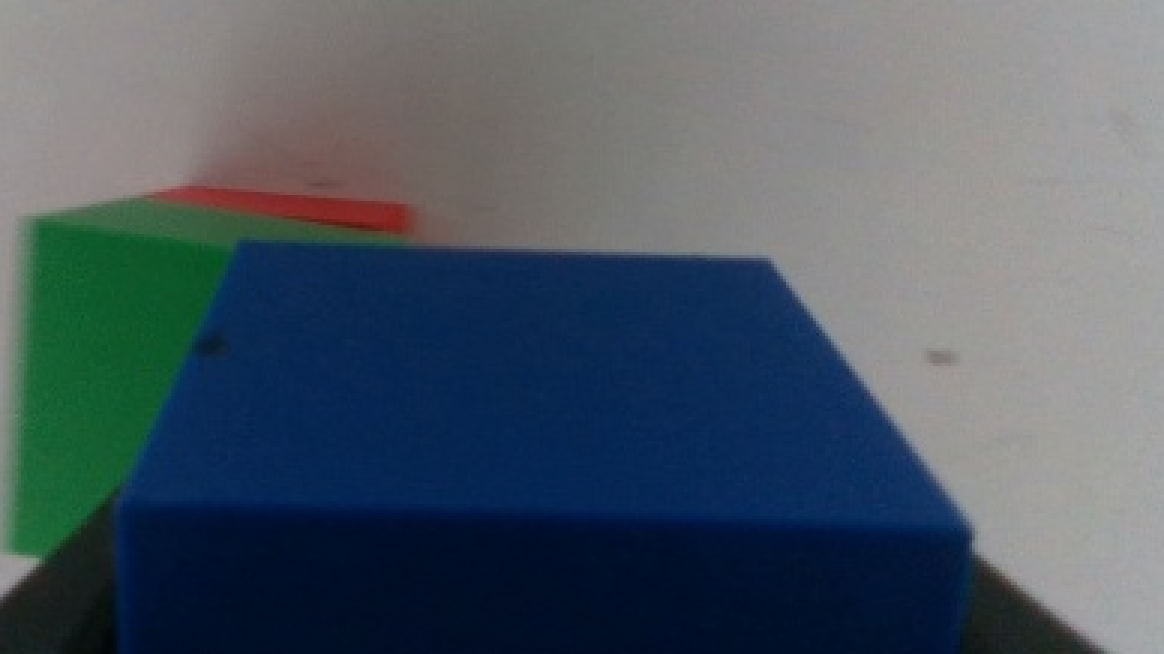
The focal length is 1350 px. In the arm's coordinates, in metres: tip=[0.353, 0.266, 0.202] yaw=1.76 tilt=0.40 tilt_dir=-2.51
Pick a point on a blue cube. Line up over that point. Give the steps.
Blue cube: pixel (538, 508)
Where the gripper would land: (499, 565)
Error right in the picture ~ 0.006 m
Error up in the picture ~ 0.011 m
Picture right, in the arm's axes = (cos(yaw), sin(yaw)) = (cos(1.76), sin(1.76)) = (-0.188, 0.982)
Picture up, in the arm's axes = (-sin(yaw), cos(yaw)) = (-0.982, -0.188)
Move = error right * picture right + error up * picture up = 0.006 * (-0.188, 0.982) + 0.011 * (-0.982, -0.188) = (-0.012, 0.004) m
New position = tip + move = (0.353, 0.266) + (-0.012, 0.004) = (0.341, 0.270) m
Length of the move = sqrt((-0.012)**2 + 0.004**2) = 0.013 m
Already lined up (within 0.02 m)? 0.013 < 0.02, so yes
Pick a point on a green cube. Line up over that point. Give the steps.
Green cube: pixel (127, 262)
Where the gripper would land: (499, 565)
Error right in the picture ~ -0.054 m
Error up in the picture ~ 0.023 m
Picture right, in the arm's axes = (cos(yaw), sin(yaw)) = (cos(1.76), sin(1.76)) = (-0.188, 0.982)
Picture up, in the arm's axes = (-sin(yaw), cos(yaw)) = (-0.982, -0.188)
Move = error right * picture right + error up * picture up = -0.054 * (-0.188, 0.982) + 0.023 * (-0.982, -0.188) = (-0.012, -0.057) m
New position = tip + move = (0.353, 0.266) + (-0.012, -0.057) = (0.341, 0.209) m
Length of the move = sqrt((-0.012)**2 + (-0.057)**2) = 0.058 m
Already lined up (within 0.02 m)? 0.058 >= 0.02, so no
